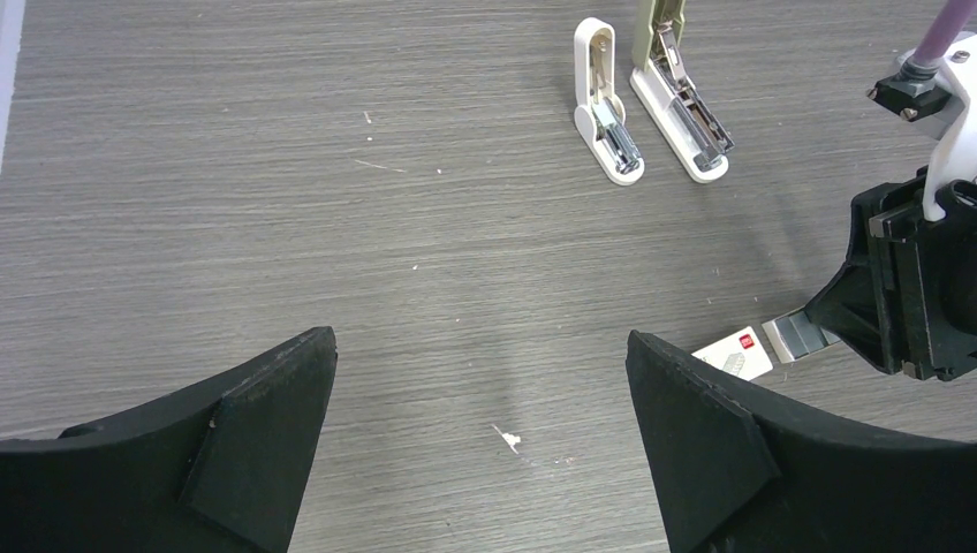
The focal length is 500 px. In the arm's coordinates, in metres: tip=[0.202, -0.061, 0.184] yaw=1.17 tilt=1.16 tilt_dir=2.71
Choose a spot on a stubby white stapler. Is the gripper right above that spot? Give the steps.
Stubby white stapler: at (694, 131)
Where the gripper would land: (461, 384)
Error right in the picture ≈ 0.165 m
Error up in the picture ≈ 0.180 m
Picture right, in the arm's axes = (cos(yaw), sin(yaw)) = (cos(1.17), sin(1.17)) = (0.390, 0.921)
Picture up, in the arm's axes = (-sin(yaw), cos(yaw)) = (-0.921, 0.390)
Move = error right × picture right + error up × picture up = 0.165 × (0.390, 0.921) + 0.180 × (-0.921, 0.390) = (-0.101, 0.222) m
New position = tip + move = (0.202, -0.061) + (-0.101, 0.222) = (0.101, 0.161) m
Length of the move = √((-0.101)² + 0.222²) = 0.244 m
Lined up (within 0.02 m)? 0.244 ≥ 0.02, so no
